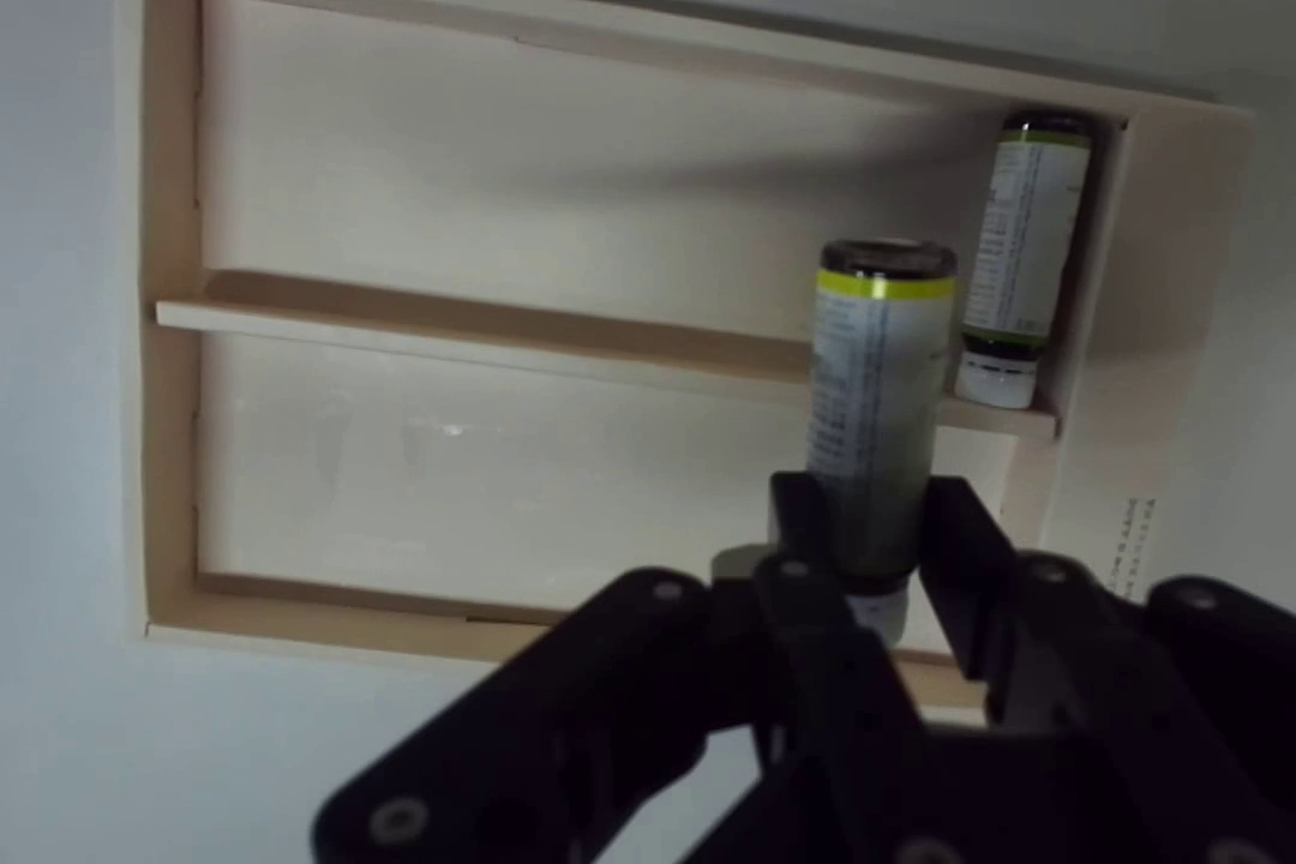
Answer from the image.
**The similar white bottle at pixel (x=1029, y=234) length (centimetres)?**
8

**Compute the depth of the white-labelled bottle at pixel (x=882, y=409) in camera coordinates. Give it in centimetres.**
15

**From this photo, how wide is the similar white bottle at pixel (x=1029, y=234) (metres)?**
0.02

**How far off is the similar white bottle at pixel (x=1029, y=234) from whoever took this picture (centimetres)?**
23

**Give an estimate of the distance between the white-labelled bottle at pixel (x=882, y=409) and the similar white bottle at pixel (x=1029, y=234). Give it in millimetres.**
110

